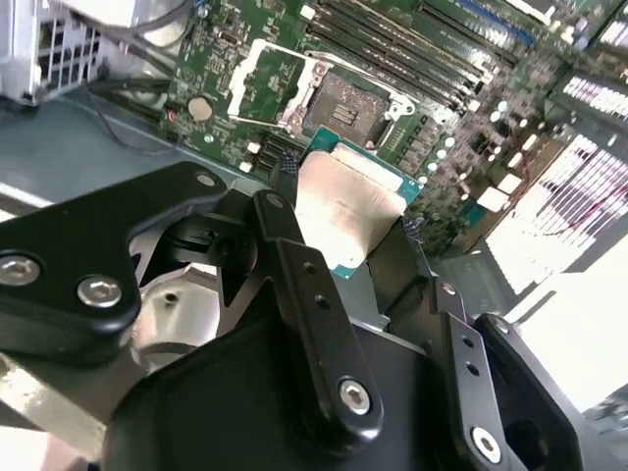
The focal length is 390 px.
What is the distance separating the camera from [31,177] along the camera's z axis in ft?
0.768

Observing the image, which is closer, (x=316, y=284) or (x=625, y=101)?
(x=316, y=284)

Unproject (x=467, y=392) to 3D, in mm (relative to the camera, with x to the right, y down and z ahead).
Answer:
(30, 31, 76)

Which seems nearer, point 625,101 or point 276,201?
point 276,201

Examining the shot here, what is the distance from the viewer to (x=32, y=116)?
0.289 metres

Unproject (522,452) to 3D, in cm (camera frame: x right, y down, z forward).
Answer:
(4.8, 5.0, 8.8)

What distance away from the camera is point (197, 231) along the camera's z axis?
0.101m

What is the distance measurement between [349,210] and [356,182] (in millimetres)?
12

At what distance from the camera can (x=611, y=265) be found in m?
0.227

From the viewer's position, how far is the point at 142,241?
83mm

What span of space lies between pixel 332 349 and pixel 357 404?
0.034 feet

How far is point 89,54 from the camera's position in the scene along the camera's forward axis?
308 millimetres

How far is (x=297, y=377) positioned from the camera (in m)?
0.066

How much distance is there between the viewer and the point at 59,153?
0.877 ft

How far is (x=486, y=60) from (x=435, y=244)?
17.9 cm

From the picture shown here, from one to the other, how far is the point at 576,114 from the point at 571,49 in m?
0.074

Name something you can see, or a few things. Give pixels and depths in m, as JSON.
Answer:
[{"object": "cpu", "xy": [345, 208], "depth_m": 0.148}]

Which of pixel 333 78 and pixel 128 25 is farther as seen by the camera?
pixel 333 78
